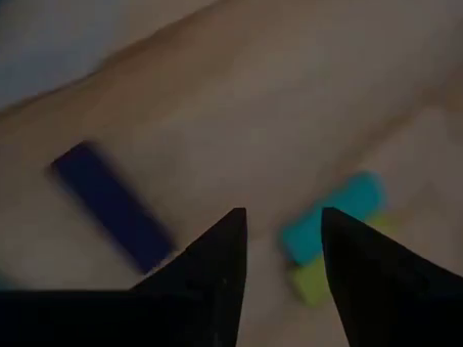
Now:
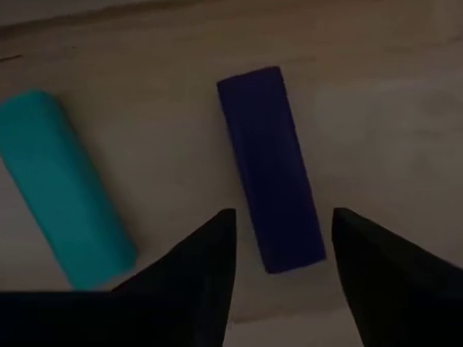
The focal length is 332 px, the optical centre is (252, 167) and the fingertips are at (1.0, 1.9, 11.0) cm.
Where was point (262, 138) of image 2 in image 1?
[96, 190]
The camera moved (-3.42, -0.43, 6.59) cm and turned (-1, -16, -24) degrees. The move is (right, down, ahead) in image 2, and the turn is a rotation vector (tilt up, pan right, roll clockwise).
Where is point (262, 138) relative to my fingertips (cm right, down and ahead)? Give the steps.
Match in image 1: (96, 190)
Lens distortion: small
Without the rotation = (96, 190) rotated by (1, 16, 24) degrees = (201, 141)
Disparity in x = 201 - 262 = -61 px
Pixels from centre = 201 - 252 = -51 px
Depth = (focal length × move right - pixels from centre × move ahead) / disparity = (332 × (-3.42) - (-51) × 6.59) / (-61) = (-1135.44 - (-336.09)) / (-61) = -799.35 / (-61) = 13.1 cm
Right of the camera = (x - centre x) × depth / focal length = (262 - 252) × 13.1 / 332 = 0.4 cm
Down from the camera = (y - centre y) × depth / focal length = (138 - 167) × 13.1 / 332 = -1.1 cm
Offset = (right, down, depth) - fingertips = (0.4, -1.1, 13.1) - (1.0, 1.9, 11.0) = (-0.6, -3.0, 2.1) cm
Between the fingers? no
